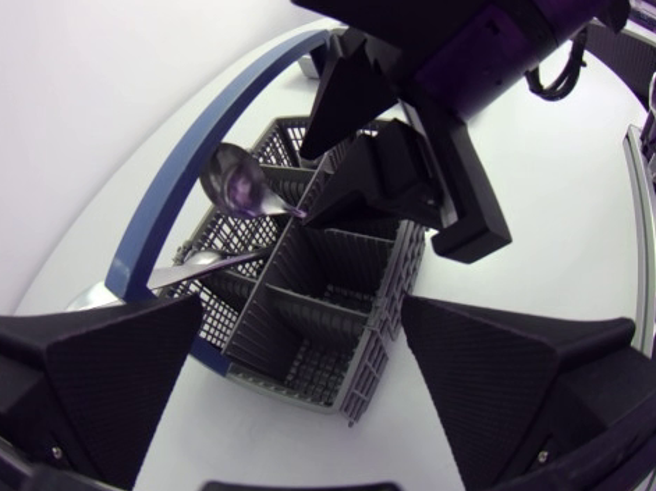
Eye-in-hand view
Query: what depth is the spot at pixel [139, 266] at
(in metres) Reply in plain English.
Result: In camera coordinates, the spot at pixel [139, 266] has a depth of 0.100 m.
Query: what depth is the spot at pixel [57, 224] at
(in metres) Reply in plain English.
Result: In camera coordinates, the spot at pixel [57, 224] has a depth of 0.476 m.
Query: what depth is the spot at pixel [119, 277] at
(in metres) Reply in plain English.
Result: In camera coordinates, the spot at pixel [119, 277] has a depth of 0.097 m.
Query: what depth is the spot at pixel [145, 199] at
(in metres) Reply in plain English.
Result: In camera coordinates, the spot at pixel [145, 199] has a depth of 0.107 m.
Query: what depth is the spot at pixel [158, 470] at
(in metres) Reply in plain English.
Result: In camera coordinates, the spot at pixel [158, 470] has a depth of 0.230 m.
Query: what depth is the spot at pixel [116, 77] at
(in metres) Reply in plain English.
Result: In camera coordinates, the spot at pixel [116, 77] has a depth of 0.479 m.
